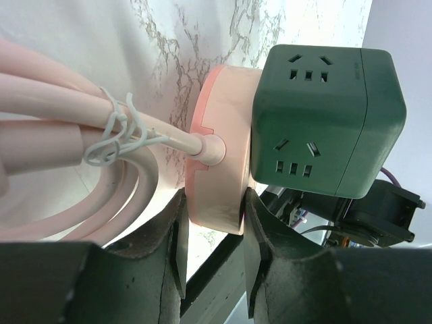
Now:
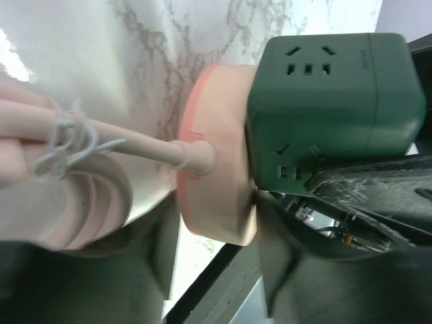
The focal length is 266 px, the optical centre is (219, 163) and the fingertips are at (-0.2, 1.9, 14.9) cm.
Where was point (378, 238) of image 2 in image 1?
[368, 234]
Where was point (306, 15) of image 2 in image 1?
[299, 28]
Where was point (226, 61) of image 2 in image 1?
[231, 65]
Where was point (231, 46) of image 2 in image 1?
[232, 53]
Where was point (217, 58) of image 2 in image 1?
[220, 63]
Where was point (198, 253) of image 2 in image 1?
[200, 244]
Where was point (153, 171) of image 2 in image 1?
[164, 162]
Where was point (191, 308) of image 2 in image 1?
[192, 299]
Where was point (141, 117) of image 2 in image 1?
[156, 113]
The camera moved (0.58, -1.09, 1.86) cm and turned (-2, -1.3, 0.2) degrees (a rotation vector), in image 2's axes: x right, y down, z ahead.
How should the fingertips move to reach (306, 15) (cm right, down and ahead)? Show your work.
In image 1: (299, 28)
Lens distortion: small
With the camera's turn undone = (299, 28) rotated by (2, 1.3, -0.2) degrees = (307, 15)
Disparity in x = 307 − 306 = 1 px, too small to triangulate
Estimated depth ≈ 22.7 cm
Right of the camera ≈ 7.5 cm
Down from the camera ≈ -12.8 cm
From the fingertips = (right, down, depth) − fingertips = (7.5, -12.8, 22.7) − (-0.2, 1.9, 14.9) = (7.7, -14.7, 7.8) cm
Would the fingertips close on that exact spot? no
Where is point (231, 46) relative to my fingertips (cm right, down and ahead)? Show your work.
In image 1: (232, 53)
Lens distortion: small
With the camera's turn undone = (232, 53) rotated by (2, 1.3, -0.2) degrees = (238, 42)
Disparity in x = 238 − 231 = 7 px, too small to triangulate
Estimated depth ≈ 16.4 cm
Right of the camera = (x − centre x) × depth / focal length = (231 − 219) × 16.4 / 266 = 0.7 cm
Down from the camera = (y − centre y) × depth / focal length = (46 − 163) × 16.4 / 266 = -7.2 cm
From the fingertips = (right, down, depth) − fingertips = (0.7, -7.2, 16.4) − (-0.2, 1.9, 14.9) = (0.9, -9.1, 1.5) cm
Would the fingertips close on that exact spot? no
